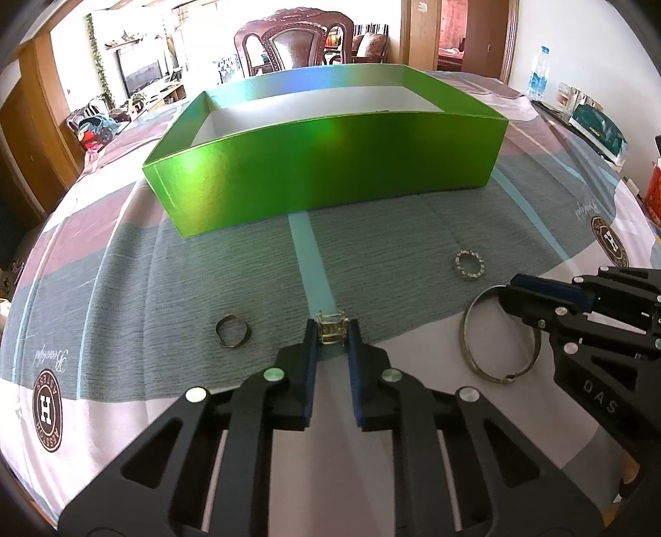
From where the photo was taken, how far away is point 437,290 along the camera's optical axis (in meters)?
0.143

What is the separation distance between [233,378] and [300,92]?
32.1cm

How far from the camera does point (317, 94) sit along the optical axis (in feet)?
0.915

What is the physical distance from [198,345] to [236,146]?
0.119 meters

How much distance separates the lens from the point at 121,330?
0.431 ft

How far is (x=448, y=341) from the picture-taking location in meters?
0.124

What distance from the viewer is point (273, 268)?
0.522ft

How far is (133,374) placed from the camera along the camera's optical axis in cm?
11.4

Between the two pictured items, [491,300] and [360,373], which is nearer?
[360,373]

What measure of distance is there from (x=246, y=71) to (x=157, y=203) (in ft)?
2.791

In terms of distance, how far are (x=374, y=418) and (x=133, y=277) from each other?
0.202 metres

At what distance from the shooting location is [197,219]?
0.167 meters

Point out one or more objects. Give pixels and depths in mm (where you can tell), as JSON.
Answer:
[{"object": "water bottle", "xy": [539, 74]}, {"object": "dark plain ring", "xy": [233, 330]}, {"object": "open green box", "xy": [330, 165], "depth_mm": 158}, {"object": "small gold cage-like jewel", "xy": [330, 328], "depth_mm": 128}, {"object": "cloth", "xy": [469, 330], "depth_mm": 126}]

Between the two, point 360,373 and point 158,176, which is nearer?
point 360,373

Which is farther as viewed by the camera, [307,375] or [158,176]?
[158,176]

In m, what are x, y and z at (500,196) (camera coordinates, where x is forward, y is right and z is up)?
(0.196, 0.161, 0.063)

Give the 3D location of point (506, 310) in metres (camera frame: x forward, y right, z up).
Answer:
(0.128, 0.109, -0.030)

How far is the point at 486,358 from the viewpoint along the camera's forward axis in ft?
0.377
